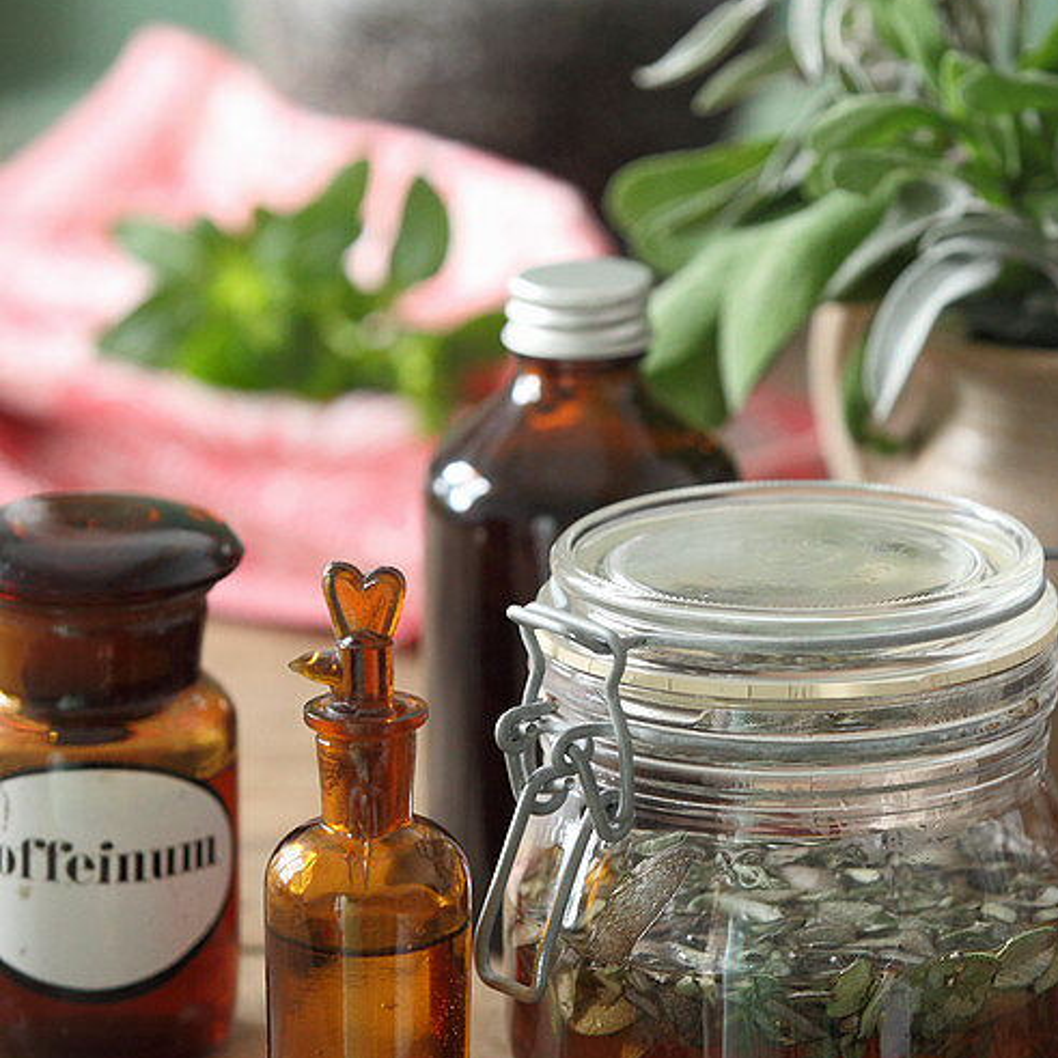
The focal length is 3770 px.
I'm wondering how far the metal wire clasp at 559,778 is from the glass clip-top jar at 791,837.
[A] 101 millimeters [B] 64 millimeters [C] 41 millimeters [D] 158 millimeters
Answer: [C] 41 millimeters
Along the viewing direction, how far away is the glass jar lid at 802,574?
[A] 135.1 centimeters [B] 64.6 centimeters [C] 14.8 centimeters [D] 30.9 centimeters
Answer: [B] 64.6 centimeters
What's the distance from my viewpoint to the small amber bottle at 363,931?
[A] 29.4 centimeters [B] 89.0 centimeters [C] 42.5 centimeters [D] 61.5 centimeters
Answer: [D] 61.5 centimeters
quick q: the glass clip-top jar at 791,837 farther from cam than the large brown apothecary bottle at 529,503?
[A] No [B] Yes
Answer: [A] No
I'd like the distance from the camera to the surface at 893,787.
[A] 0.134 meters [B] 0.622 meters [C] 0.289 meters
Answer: [B] 0.622 meters
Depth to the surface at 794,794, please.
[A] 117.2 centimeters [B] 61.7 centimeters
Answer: [B] 61.7 centimeters
